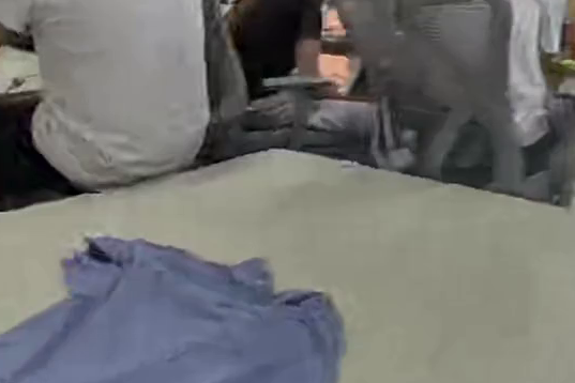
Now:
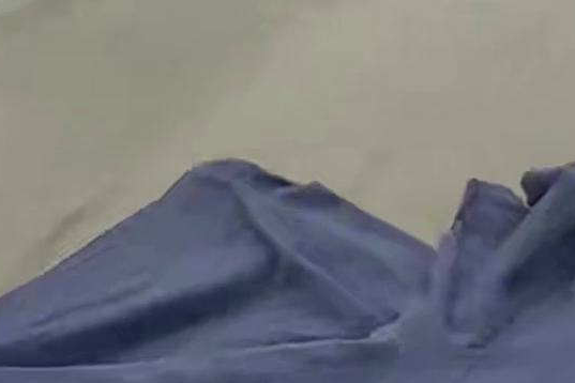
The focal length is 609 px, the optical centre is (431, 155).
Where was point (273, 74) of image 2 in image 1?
[563, 323]
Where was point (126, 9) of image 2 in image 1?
[396, 229]
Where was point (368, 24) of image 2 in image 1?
out of view
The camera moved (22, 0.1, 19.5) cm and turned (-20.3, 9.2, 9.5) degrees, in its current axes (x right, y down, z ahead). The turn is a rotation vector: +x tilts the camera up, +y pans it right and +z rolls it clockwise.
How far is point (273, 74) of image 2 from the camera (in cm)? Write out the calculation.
In image 1: (563, 323)
Lens distortion: too large to triangulate
Depth ≈ 61.6 cm
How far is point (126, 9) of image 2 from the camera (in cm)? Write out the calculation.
In image 1: (396, 229)
Lens distortion: too large to triangulate
Depth ≈ 82.8 cm
